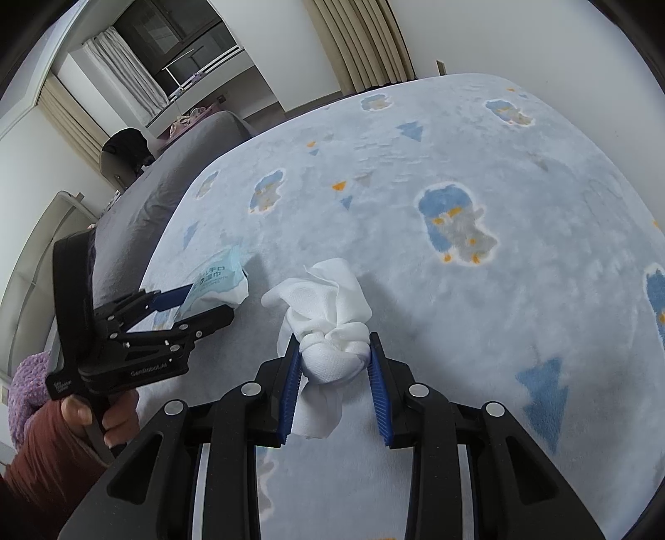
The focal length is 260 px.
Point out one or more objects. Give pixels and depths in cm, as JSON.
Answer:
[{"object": "crumpled white tissue", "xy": [328, 324], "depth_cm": 10.6}, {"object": "packet", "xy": [218, 283], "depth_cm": 19.7}, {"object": "grey bed cover", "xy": [166, 179], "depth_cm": 67.8}]

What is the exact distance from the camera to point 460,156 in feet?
0.678

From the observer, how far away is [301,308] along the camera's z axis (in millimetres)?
116

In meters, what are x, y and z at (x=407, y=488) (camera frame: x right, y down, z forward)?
(0.040, 0.112, 0.102)

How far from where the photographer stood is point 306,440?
139mm

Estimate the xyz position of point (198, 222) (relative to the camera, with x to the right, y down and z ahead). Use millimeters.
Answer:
(-211, -95, 350)

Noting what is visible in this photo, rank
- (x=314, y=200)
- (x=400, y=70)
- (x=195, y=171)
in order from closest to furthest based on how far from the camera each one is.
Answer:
(x=314, y=200) → (x=195, y=171) → (x=400, y=70)

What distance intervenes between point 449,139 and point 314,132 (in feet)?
0.710

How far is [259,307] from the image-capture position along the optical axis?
209mm

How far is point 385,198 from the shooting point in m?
0.214

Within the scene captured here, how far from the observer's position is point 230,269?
21.0cm

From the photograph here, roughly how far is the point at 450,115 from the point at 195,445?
1.250 feet

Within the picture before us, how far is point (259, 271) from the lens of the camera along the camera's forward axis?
0.762 ft

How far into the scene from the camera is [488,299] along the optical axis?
0.138 meters

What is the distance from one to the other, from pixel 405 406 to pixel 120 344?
177 mm

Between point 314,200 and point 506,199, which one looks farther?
point 314,200

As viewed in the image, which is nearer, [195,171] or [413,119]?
[413,119]

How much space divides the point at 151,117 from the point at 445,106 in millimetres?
3010
